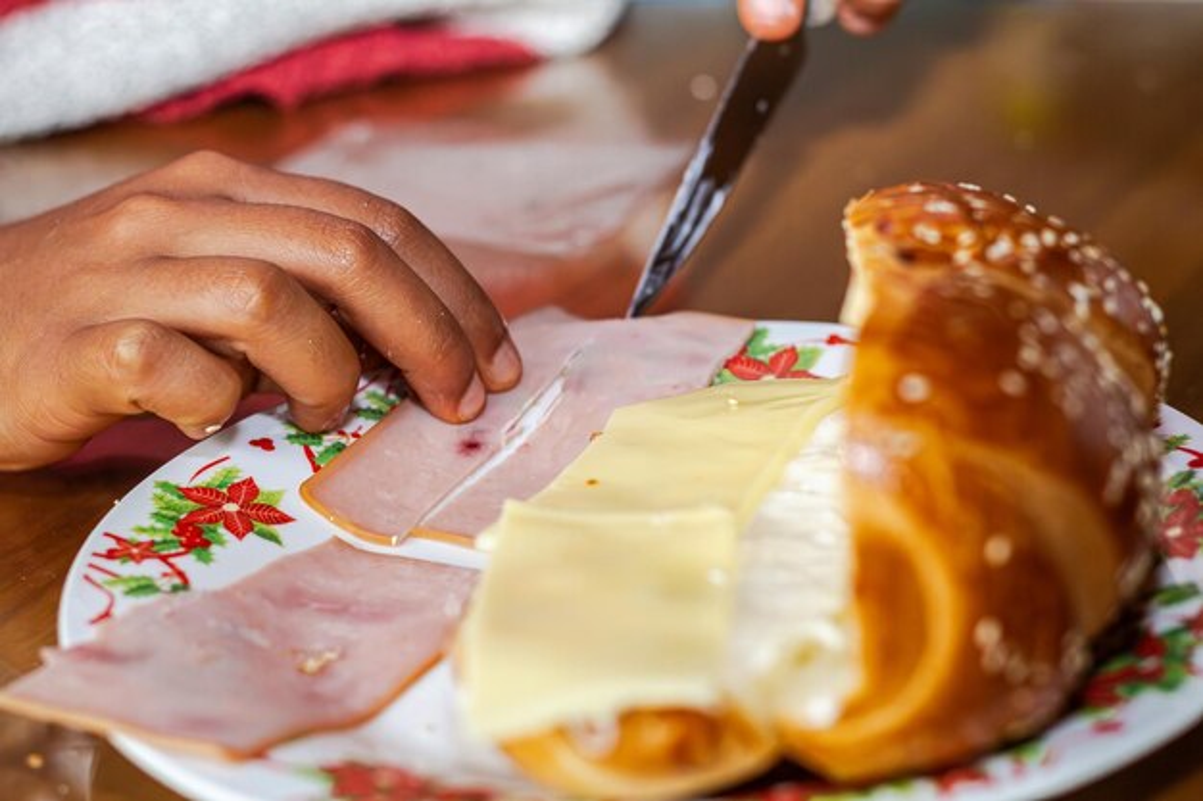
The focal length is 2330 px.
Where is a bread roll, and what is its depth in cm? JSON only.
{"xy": [946, 506], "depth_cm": 42.5}
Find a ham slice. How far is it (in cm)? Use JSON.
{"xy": [514, 427], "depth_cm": 58.0}
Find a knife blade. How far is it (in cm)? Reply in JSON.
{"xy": [719, 158], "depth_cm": 70.7}
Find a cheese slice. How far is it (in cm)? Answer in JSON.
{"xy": [629, 561], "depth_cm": 44.4}
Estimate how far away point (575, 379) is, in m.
0.59
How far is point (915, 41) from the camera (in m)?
0.92
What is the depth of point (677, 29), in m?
0.98
